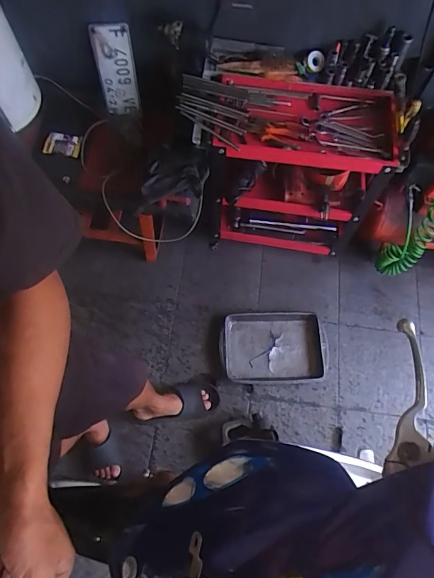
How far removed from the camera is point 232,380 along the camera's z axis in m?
1.335

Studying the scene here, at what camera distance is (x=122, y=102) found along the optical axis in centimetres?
127.1

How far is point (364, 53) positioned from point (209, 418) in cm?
114.0

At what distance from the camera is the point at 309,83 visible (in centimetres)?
113.4

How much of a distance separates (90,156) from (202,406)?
87.3cm

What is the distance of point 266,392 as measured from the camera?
4.371 feet

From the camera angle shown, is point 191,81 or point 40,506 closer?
point 40,506

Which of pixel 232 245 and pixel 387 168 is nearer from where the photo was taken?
pixel 387 168

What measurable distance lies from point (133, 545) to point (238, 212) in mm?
1106

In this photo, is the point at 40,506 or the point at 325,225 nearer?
the point at 40,506

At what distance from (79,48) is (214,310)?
0.913 m

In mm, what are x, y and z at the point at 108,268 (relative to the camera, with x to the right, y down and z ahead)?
(-393, -73, 1449)

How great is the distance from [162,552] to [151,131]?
116.9cm

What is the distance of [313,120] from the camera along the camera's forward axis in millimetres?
1109

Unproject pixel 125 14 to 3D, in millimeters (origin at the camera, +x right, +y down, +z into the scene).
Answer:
(-242, -731, 1060)

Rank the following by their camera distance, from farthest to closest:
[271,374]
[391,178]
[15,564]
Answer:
[271,374] > [391,178] > [15,564]

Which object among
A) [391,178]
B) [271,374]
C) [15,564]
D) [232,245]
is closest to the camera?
[15,564]

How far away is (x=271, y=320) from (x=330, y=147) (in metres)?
0.602

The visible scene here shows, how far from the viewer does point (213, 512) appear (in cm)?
52.6

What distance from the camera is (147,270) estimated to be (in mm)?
1462

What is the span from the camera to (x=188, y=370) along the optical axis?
135.3 centimetres

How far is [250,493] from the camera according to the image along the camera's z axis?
0.528 m

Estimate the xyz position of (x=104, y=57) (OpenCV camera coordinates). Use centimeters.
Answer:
(-32.8, -67.8, 116.4)
